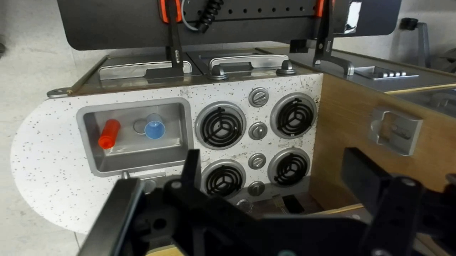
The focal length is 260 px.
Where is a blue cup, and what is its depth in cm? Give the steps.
Position in the image: (154, 130)
Edges: (145, 126), (164, 126)
Size in pixels = 164 - 145 = 19 px
Physical size ≈ 4.4 cm
Depth = focal length × physical size / size in pixels = 260 × 4.4 / 19 = 60.2 cm
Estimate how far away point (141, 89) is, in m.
0.584
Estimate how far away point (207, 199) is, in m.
0.096
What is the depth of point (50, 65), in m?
1.009
